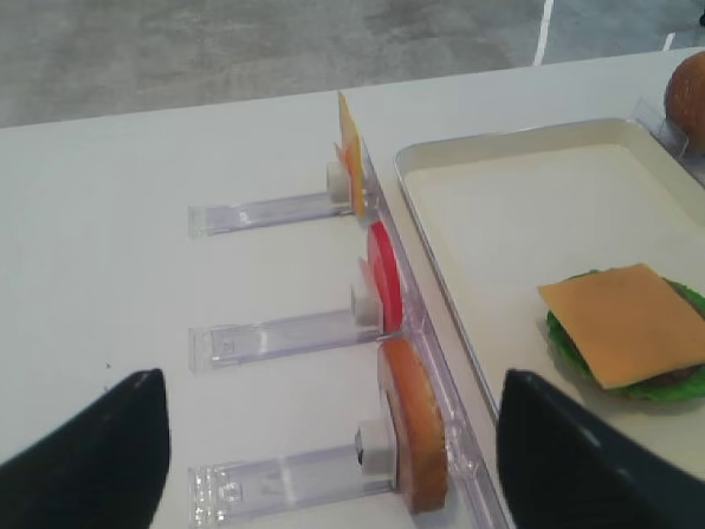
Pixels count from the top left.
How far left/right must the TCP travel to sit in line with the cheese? right by 0.201 m
